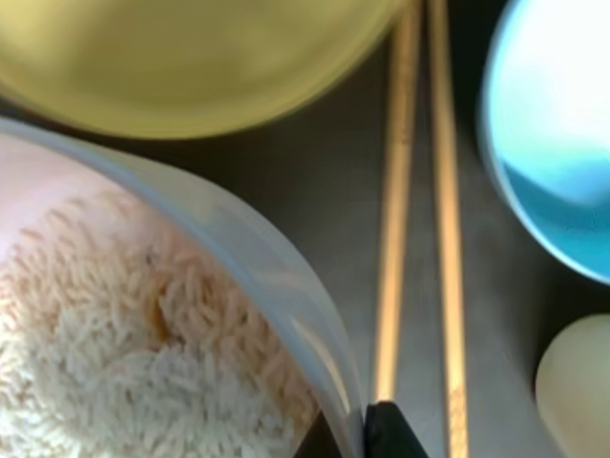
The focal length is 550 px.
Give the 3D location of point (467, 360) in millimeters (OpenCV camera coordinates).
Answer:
(68, 55, 223)

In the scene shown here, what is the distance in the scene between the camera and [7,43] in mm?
204

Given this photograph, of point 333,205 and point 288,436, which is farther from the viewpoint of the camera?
point 333,205

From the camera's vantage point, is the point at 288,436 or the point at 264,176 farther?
the point at 264,176

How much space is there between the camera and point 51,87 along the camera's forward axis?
0.203 metres

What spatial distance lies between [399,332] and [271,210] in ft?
0.236

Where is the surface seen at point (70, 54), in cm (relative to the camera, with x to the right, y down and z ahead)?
(-8.7, -6.5, 21.2)

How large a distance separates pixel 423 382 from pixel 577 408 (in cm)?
6.3

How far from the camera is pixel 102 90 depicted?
0.210 metres

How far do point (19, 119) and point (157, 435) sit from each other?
0.472 ft

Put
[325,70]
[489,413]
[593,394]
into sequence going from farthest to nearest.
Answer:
1. [489,413]
2. [325,70]
3. [593,394]

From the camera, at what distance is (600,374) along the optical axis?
0.174 meters

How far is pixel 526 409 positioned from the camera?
0.225 m

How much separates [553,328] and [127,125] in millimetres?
186

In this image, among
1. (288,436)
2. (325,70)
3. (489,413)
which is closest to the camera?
(288,436)

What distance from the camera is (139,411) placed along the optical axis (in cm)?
12.7

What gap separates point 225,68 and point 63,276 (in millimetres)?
114

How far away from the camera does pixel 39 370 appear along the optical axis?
13.0 cm

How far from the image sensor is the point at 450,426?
8.85 inches

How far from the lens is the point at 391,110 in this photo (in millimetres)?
215

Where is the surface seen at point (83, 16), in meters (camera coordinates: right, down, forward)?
(-0.082, -0.079, 0.212)

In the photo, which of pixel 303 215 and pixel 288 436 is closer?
pixel 288 436
